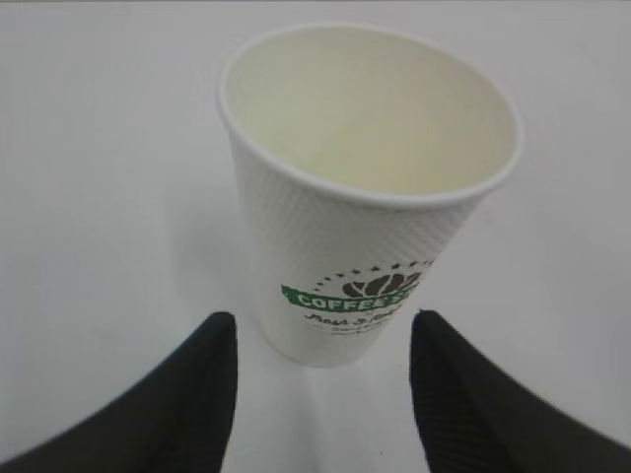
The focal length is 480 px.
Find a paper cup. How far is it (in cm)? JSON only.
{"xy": [342, 251], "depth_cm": 13.4}
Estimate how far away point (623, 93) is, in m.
0.41
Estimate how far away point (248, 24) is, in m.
0.41
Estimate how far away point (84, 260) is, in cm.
23.2
